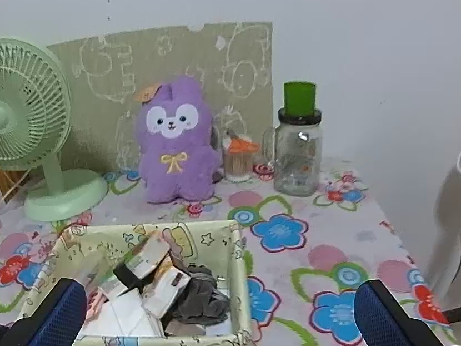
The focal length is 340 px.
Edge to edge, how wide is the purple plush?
approximately 4.8 inches
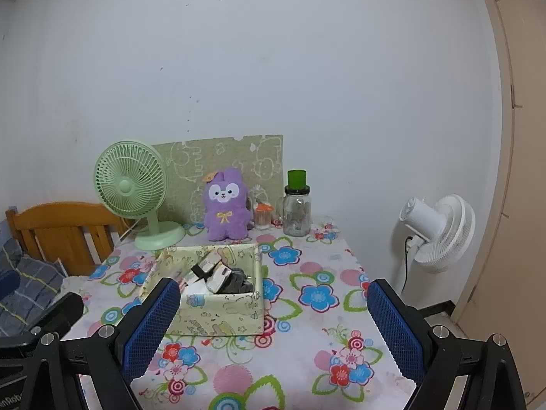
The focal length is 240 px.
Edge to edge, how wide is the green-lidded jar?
approximately 3.1 inches
